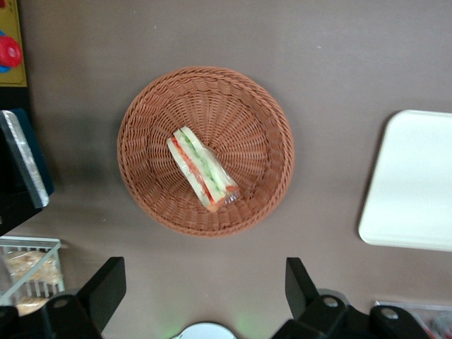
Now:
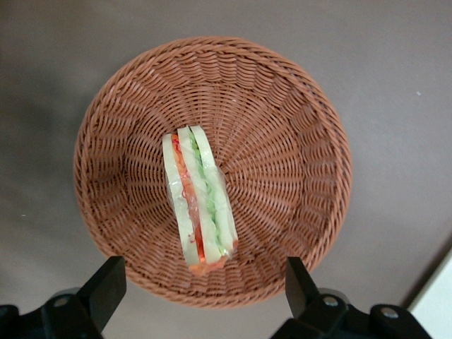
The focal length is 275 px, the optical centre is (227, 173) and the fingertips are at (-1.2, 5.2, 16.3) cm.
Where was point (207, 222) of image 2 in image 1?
[208, 181]
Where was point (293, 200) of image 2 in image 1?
[263, 149]
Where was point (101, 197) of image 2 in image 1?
[145, 191]
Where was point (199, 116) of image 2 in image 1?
[183, 119]
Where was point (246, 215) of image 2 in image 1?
[236, 169]
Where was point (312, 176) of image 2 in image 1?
[268, 129]
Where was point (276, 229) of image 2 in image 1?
[260, 171]
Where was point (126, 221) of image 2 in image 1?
[166, 200]
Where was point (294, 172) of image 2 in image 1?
[256, 131]
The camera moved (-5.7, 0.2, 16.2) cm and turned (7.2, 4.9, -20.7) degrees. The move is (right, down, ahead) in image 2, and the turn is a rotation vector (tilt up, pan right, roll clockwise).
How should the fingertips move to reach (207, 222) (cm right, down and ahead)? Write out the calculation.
In image 1: (208, 181)
Lens distortion: small
With the camera's turn undone = (208, 181) rotated by (-7.2, -4.9, 20.7) degrees = (176, 204)
Shift in x = 176 − 207 = -31 px
Pixels from centre = 176 − 227 = -51 px
Depth = (focal length × move right − pixels from centre × move ahead) / shift = (275 × (-5.7) − (-51) × 16.2) / (-31) = (-1567.5 − (-826.2)) / (-31) = -741.3 / (-31) = 23.9 cm
Right of the camera = (x − centre x) × depth / focal length = (207 − 227) × 23.9 / 275 = -1.7 cm
Down from the camera = (y − centre y) × depth / focal length = (222 − 173) × 23.9 / 275 = 4.3 cm
From the fingertips = (right, down, depth) − fingertips = (-1.7, 4.3, 23.9) − (-1.2, 5.2, 16.3) = (-0.5, -0.9, 7.6) cm
Between the fingers? no
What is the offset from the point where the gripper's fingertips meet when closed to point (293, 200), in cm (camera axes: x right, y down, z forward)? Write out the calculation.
In image 1: (263, 149)
Lens distortion: small
With the camera's turn undone = (263, 149) rotated by (-7.2, -4.9, 20.7) degrees = (240, 193)
Shift in x = 240 − 293 = -53 px
Pixels from centre = 240 − 227 = 13 px
Depth = (focal length × move right − pixels from centre × move ahead) / shift = (275 × (-5.7) − 13 × 16.2) / (-53) = (-1567.5 − 210.6) / (-53) = -1778.1 / (-53) = 33.5 cm
Right of the camera = (x − centre x) × depth / focal length = (293 − 227) × 33.5 / 275 = 8.0 cm
Down from the camera = (y − centre y) × depth / focal length = (200 − 173) × 33.5 / 275 = 3.3 cm
From the fingertips = (right, down, depth) − fingertips = (8.0, 3.3, 33.5) − (-1.2, 5.2, 16.3) = (9.2, -1.9, 17.2) cm
Between the fingers? no
